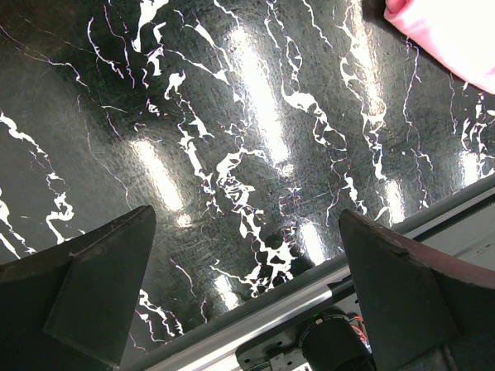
Are my fingertips within 100 mm of the pink cloth seen at (459,15)?
nope
